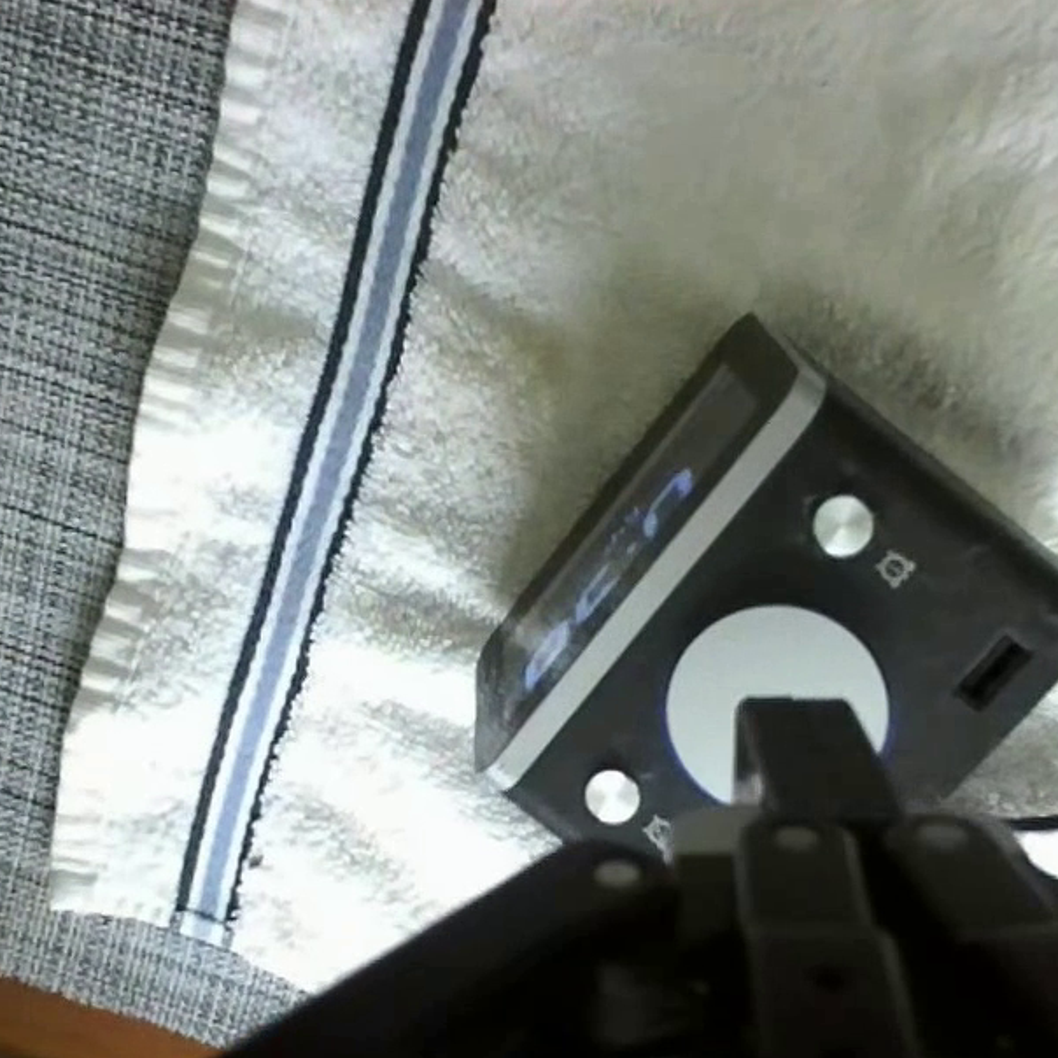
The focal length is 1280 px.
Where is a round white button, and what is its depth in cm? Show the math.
Location: (776, 654)
Endpoints: (667, 730), (871, 656)
Size in the image = sqrt((871 - 667)^2 + (730 - 656)^2) = 217 px
True size: about 3.8 cm
Depth = focal length * true size / size in the image = 1280 * 3.8 / 217 = 22.4 cm
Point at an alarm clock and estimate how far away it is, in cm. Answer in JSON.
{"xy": [783, 561], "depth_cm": 22.3}
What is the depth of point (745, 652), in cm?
22.5
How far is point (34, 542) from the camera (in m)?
0.31
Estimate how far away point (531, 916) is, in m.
0.11
